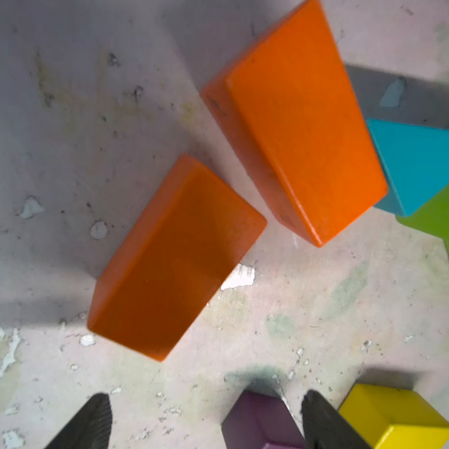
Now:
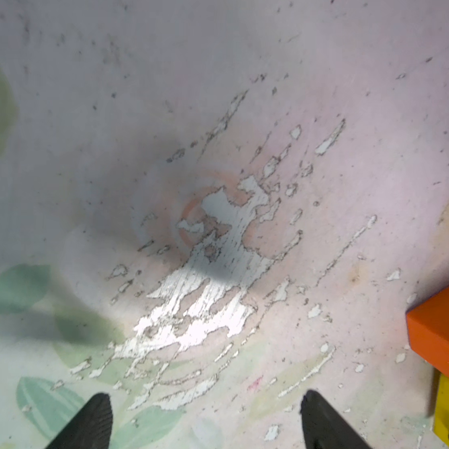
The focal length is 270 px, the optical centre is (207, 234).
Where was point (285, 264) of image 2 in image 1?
out of view
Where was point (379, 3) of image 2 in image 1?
out of view
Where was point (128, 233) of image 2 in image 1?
out of view
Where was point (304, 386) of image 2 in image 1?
[9, 382]
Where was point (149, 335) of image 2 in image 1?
out of view
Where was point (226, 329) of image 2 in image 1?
out of view
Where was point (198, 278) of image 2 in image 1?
out of view
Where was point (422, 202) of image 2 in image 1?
out of view
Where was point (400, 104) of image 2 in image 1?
out of view
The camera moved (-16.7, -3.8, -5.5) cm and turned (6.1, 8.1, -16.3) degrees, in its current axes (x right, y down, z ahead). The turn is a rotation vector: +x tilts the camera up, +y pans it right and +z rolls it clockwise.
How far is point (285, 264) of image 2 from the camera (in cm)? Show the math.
Same point in image 1: out of view, so can't triangulate
Depth by eye ≈ 12.1 cm
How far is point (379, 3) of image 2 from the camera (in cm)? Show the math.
Same point in image 1: out of view, so can't triangulate
Depth by eye ≈ 9.6 cm
